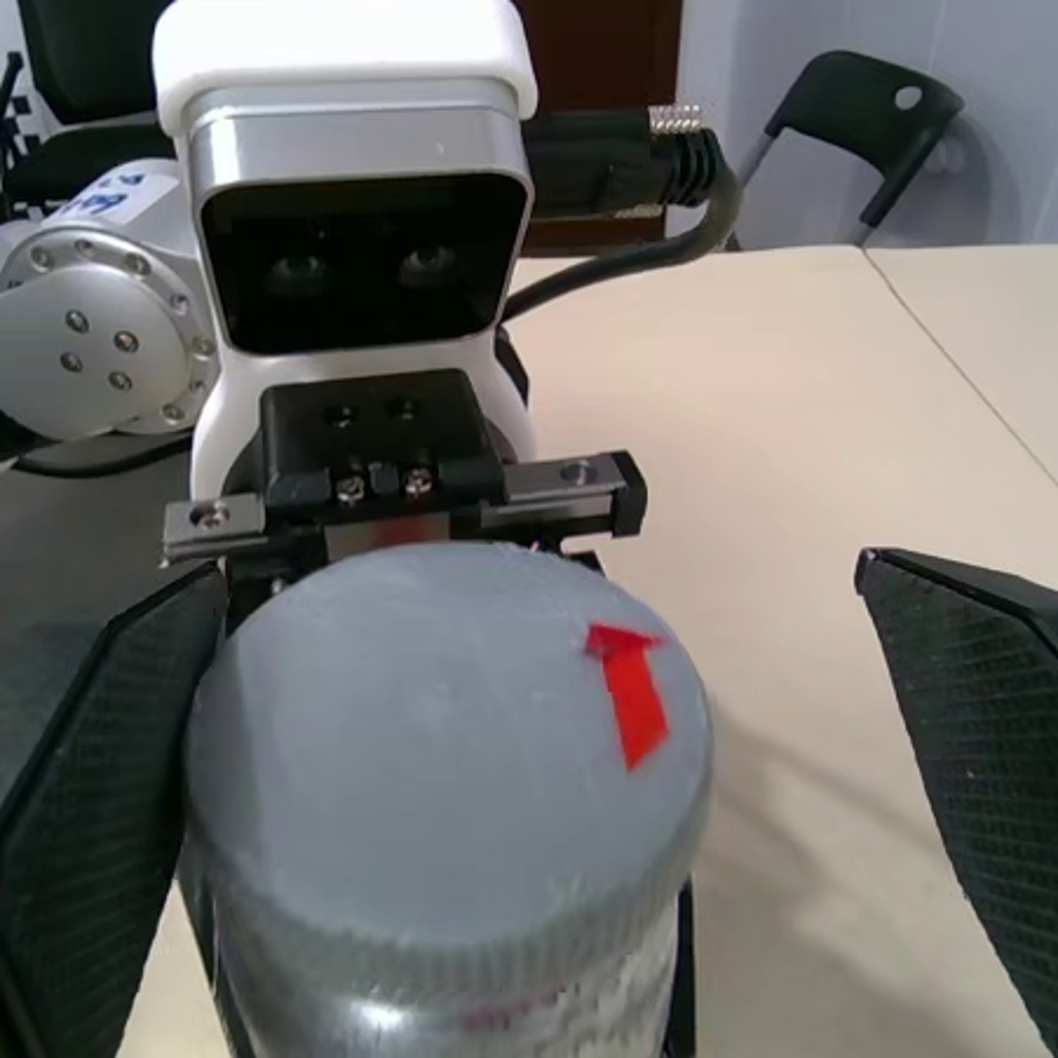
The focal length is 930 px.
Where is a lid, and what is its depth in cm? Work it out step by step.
Pixel: (449, 719)
Edge pixels: (188, 770), (707, 770)
Size in pixels = 707 - 188 = 519 px
Real size: about 4.6 cm
Distance from the camera = focal length * real size / size in pixels = 930 * 4.6 / 519 = 8.2 cm
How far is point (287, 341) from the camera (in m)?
0.146
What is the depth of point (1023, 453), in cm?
44.3
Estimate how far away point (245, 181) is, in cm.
11.0
